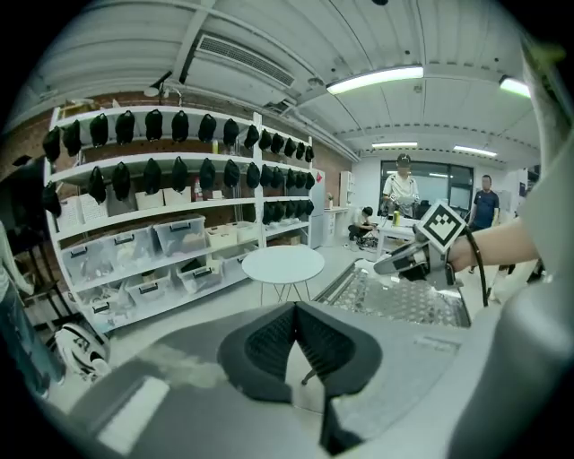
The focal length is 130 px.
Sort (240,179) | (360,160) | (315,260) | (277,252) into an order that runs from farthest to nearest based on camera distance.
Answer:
(360,160), (240,179), (277,252), (315,260)

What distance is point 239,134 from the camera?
1.36 meters

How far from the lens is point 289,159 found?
2.27 metres

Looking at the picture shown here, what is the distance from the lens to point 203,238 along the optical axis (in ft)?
3.58

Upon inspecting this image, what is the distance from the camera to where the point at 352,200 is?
4564mm

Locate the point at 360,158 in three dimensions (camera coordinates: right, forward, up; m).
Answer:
(2.573, 4.291, 2.867)

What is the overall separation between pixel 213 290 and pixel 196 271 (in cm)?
33.0

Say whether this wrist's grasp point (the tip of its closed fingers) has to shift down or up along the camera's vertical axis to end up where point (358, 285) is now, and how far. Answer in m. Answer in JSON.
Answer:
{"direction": "down", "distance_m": 0.187}

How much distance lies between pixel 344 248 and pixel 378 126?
10.083ft

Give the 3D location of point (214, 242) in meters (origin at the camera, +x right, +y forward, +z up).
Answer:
(-0.704, 1.142, -0.066)

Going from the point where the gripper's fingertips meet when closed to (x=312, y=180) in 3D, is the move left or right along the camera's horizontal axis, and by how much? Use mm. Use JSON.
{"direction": "right", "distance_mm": 315}

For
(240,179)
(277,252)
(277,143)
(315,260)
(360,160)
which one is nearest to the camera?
(315,260)

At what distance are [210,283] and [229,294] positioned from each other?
311mm

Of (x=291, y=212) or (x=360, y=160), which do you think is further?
(x=360, y=160)

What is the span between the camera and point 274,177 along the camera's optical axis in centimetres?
152.0

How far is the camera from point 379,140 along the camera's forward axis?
3.03 meters

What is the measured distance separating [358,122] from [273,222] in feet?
9.95

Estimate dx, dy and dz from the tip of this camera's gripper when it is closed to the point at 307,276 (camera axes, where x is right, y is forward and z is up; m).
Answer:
(0.069, 0.534, -0.149)

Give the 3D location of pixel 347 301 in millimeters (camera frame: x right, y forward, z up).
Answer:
(228, 496, -271)

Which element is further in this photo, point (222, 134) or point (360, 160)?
point (360, 160)

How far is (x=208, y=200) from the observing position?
1.13 m

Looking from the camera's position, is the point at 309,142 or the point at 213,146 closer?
the point at 213,146

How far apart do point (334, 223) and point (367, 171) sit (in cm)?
300.4

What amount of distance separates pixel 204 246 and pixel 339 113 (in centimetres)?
338.9

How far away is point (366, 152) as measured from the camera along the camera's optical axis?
13.483 ft

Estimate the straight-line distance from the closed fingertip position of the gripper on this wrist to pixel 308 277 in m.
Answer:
0.55

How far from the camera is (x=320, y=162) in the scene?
322.5 centimetres
